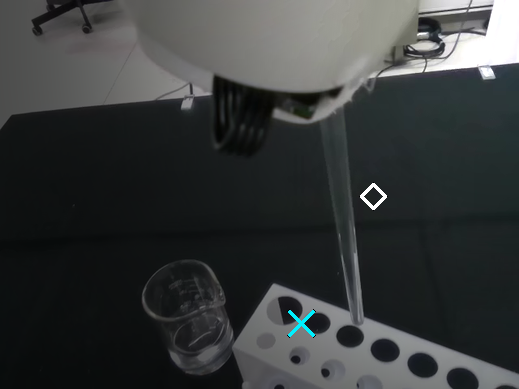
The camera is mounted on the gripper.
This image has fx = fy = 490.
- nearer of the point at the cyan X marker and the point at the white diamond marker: the point at the cyan X marker
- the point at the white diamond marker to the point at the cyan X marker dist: 27 cm
